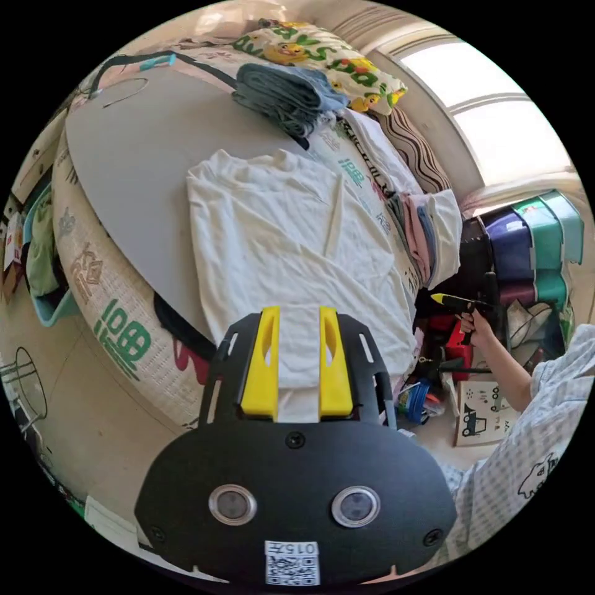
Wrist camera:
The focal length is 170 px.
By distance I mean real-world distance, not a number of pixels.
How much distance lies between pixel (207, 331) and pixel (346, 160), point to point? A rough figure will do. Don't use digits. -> sixty-five centimetres
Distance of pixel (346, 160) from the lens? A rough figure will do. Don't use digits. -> forty-six centimetres
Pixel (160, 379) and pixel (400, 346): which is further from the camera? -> pixel (400, 346)
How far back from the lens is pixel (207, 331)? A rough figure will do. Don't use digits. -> twenty-three centimetres
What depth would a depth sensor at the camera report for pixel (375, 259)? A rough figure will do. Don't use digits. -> forty-three centimetres
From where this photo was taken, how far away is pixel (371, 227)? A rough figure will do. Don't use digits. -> forty-two centimetres
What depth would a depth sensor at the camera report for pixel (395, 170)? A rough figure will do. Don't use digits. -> fifty-three centimetres
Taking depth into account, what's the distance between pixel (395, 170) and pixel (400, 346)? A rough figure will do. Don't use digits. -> sixty-nine centimetres
